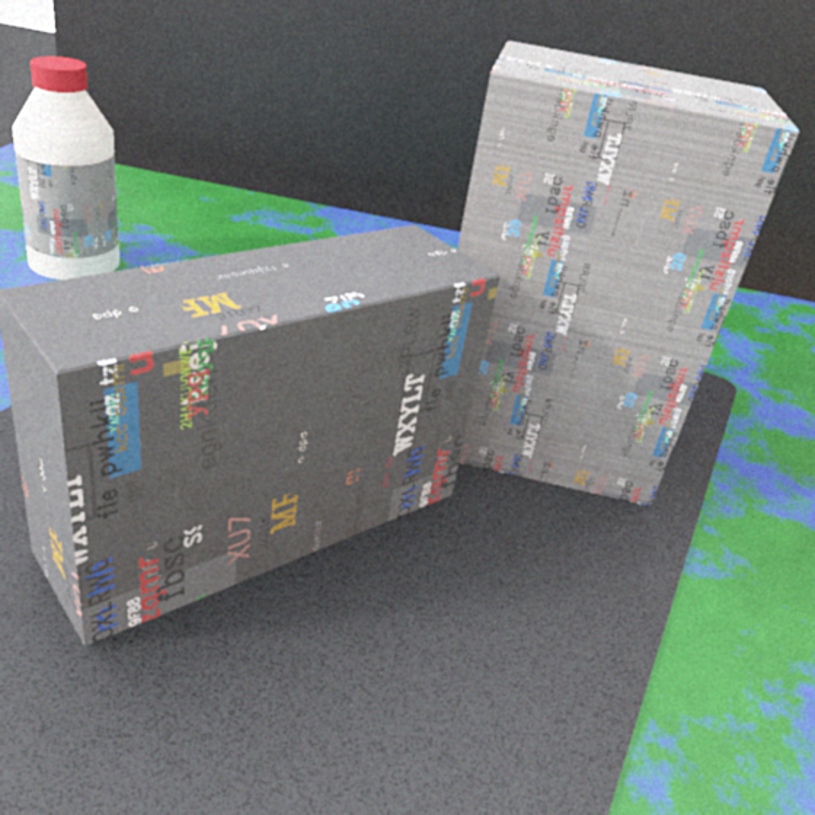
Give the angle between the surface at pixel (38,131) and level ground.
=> 58°
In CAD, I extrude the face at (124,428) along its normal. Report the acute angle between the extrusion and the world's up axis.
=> 90°
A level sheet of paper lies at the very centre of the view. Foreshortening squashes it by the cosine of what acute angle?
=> 57°
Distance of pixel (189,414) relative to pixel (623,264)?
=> 0.195m
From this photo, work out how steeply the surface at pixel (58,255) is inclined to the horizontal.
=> 89°
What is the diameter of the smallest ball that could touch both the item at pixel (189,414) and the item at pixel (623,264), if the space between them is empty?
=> 0.007m
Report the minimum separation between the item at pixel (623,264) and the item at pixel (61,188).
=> 0.237m
